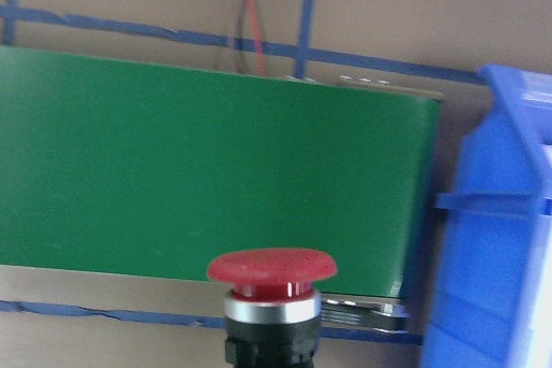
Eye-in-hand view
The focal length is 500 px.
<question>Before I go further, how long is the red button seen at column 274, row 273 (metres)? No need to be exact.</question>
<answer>0.04 m, roughly.</answer>
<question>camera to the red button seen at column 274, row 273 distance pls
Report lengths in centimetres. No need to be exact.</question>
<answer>15 cm from the camera.</answer>
